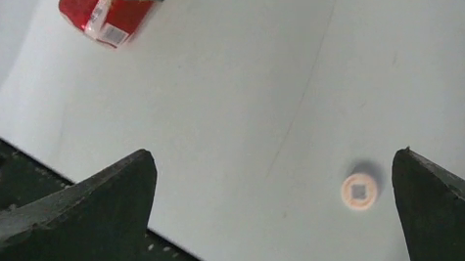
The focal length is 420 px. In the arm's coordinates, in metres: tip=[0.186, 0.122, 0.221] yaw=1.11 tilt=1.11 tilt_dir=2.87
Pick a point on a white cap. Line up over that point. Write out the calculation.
White cap: at (358, 190)
Going straight down, the gripper lands at: (371, 171)
Offset right in the picture ~ -0.010 m
Offset up in the picture ~ -0.015 m
Picture right, in the arm's axes = (cos(yaw), sin(yaw)) = (cos(1.11), sin(1.11)) = (0.445, 0.896)
Picture up, in the arm's axes = (-sin(yaw), cos(yaw)) = (-0.896, 0.445)
Move = offset right * picture right + offset up * picture up = -0.010 * (0.445, 0.896) + (-0.015) * (-0.896, 0.445) = (0.009, -0.016) m
Target = tip + move = (0.186, 0.122) + (0.009, -0.016) = (0.195, 0.106) m
Distance to move = sqrt(0.009**2 + (-0.016)**2) = 0.018 m
Lined up already (within 0.02 m)? 0.018 < 0.02, so yes
